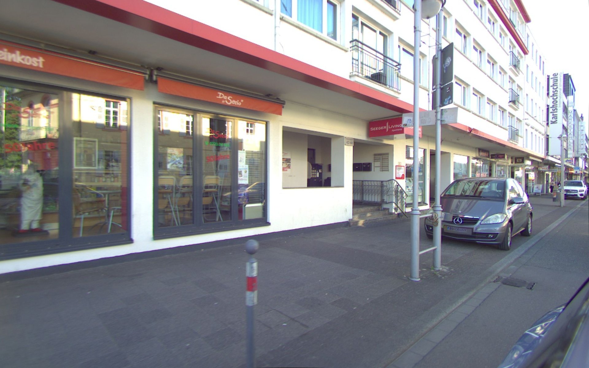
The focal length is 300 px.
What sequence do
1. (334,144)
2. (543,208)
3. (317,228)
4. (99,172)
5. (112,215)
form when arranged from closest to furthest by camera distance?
(112,215) < (99,172) < (317,228) < (334,144) < (543,208)

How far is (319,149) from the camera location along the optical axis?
13.9 metres

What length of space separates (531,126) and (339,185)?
101 ft

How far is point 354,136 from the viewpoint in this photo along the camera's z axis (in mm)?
9576

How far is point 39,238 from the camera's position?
16.1 ft

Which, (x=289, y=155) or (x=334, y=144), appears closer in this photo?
(x=334, y=144)

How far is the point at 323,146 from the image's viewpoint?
13897mm

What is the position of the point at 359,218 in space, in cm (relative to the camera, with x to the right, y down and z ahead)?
(227, 119, 994)

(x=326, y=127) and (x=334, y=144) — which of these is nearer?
(x=326, y=127)

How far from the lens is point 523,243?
713cm

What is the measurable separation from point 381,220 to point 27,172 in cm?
932

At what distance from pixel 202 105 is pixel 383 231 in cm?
569

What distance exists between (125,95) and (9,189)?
3.51 meters

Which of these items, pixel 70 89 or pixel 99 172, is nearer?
pixel 70 89

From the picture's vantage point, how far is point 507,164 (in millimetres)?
23781

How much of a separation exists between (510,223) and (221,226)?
6113 millimetres

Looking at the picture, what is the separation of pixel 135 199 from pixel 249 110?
9.79 ft

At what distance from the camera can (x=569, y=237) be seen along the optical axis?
26.1 feet

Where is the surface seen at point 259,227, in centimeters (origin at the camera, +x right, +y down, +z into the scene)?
(-71, 105, 706)

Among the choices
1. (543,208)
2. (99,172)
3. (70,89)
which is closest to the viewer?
(70,89)

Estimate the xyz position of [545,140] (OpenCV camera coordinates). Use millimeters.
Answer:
(30288, -4564, 36180)

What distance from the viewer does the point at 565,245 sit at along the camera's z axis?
7016 mm

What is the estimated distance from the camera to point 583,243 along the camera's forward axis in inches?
284
